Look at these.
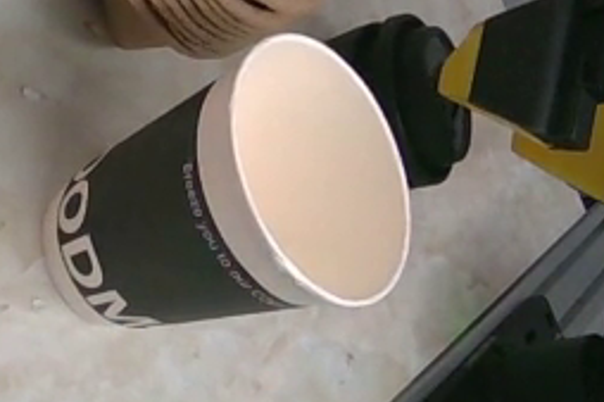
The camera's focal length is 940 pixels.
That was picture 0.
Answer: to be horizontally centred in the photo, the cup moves right.
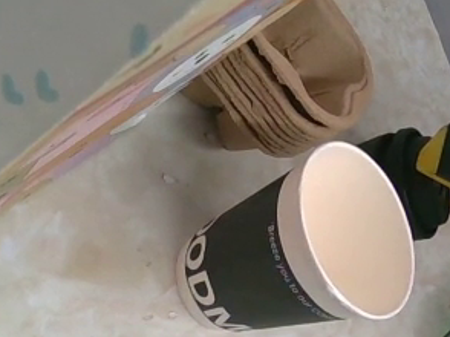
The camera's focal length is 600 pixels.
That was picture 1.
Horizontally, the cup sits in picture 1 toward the right.
